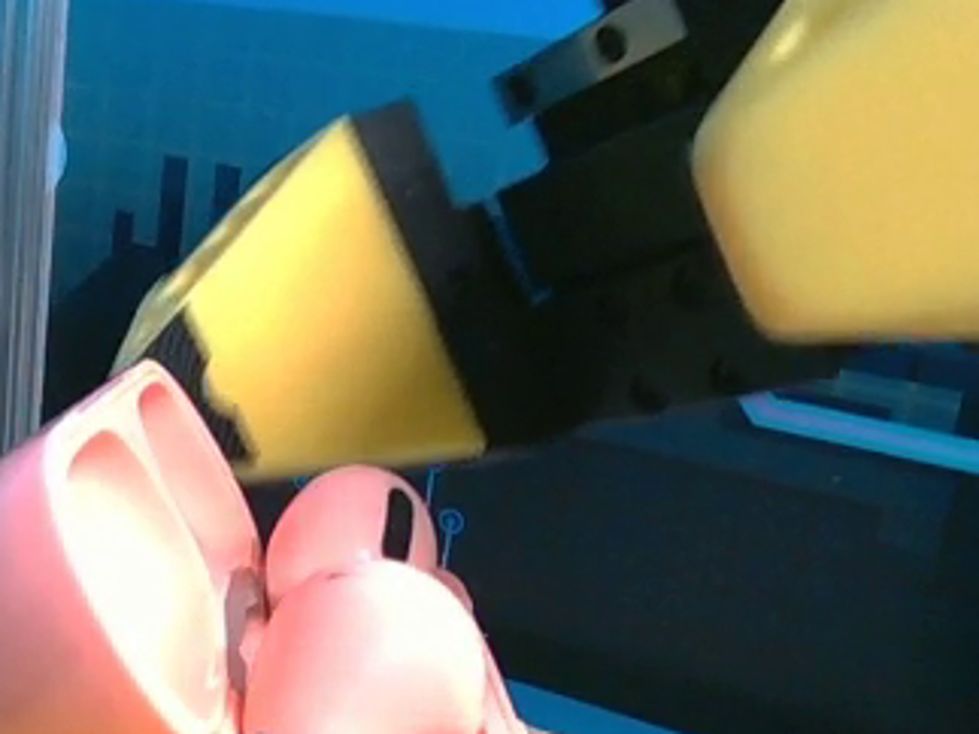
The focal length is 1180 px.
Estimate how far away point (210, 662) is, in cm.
7.1
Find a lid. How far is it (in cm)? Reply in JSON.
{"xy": [89, 577], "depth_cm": 6.1}
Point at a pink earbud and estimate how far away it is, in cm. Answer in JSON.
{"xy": [371, 668], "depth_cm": 6.7}
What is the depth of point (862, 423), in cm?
67.5
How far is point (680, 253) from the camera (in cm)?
17.6
